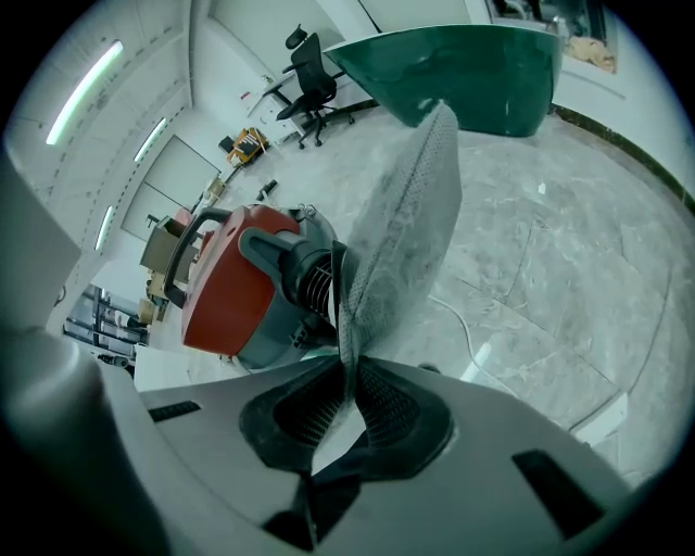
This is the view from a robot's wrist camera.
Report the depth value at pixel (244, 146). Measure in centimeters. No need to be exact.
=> 266 centimeters
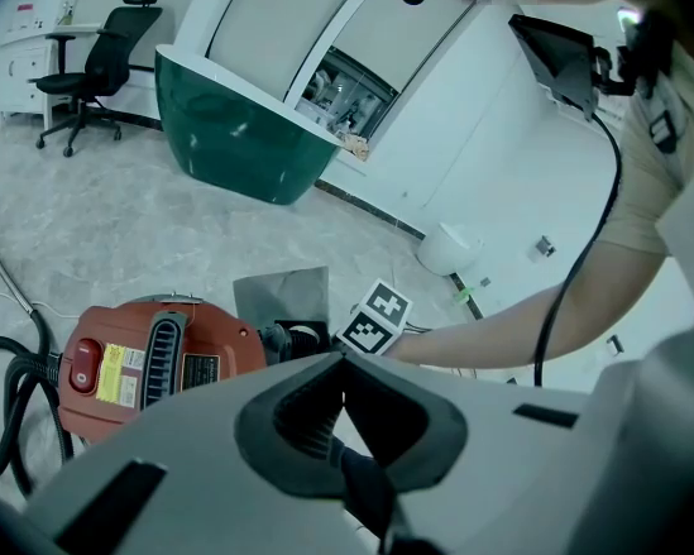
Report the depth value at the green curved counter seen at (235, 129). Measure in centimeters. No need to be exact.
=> 68 centimeters
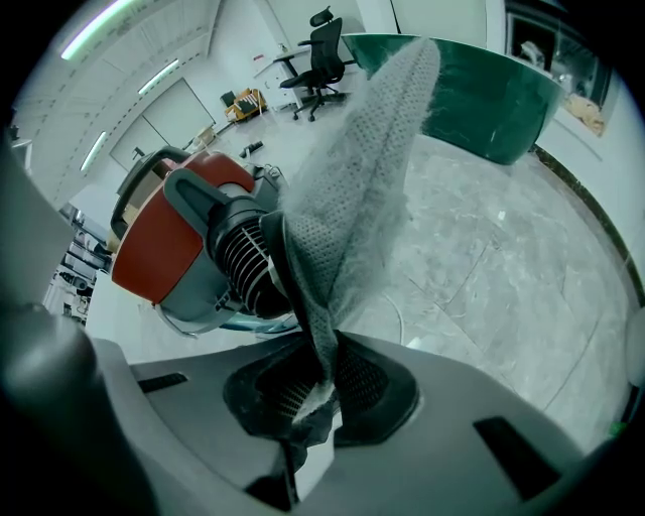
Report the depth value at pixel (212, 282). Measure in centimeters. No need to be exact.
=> 13 centimeters
